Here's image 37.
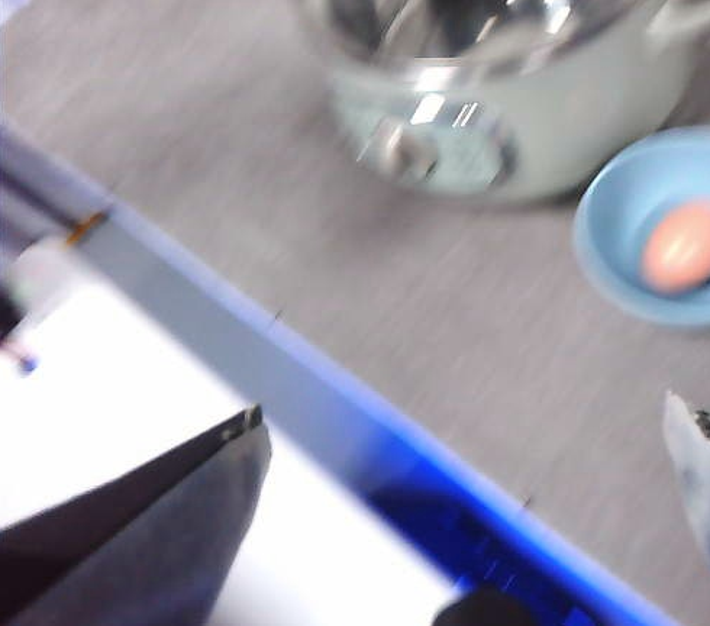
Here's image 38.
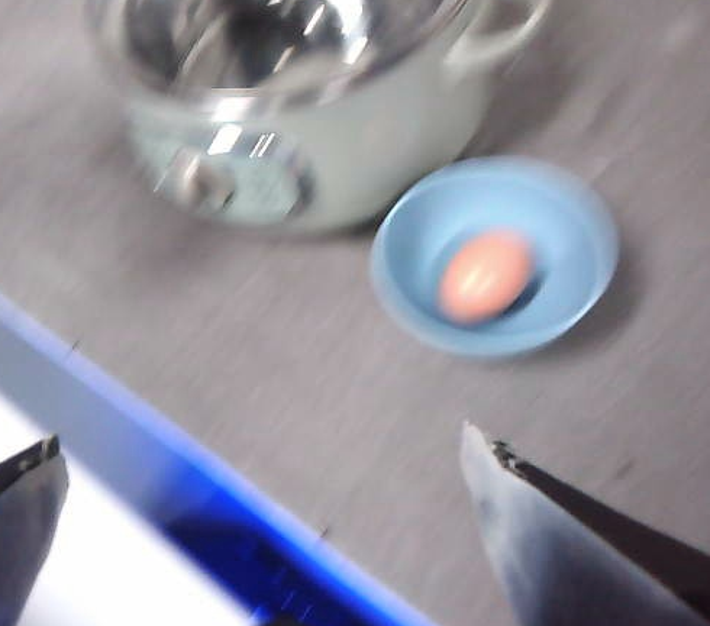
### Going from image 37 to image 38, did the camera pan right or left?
Right

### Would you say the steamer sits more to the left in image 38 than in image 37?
Yes

